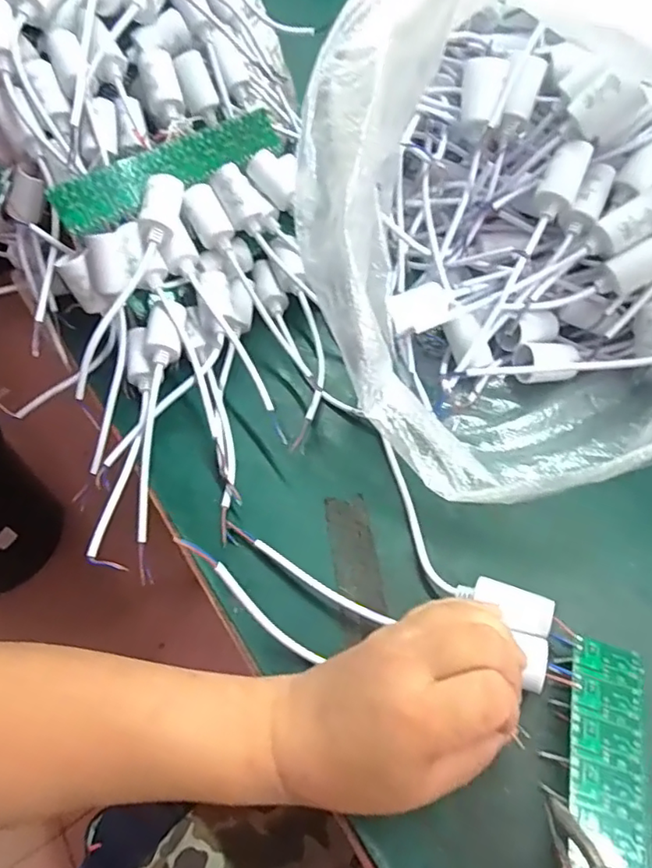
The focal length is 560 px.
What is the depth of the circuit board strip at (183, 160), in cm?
46.2
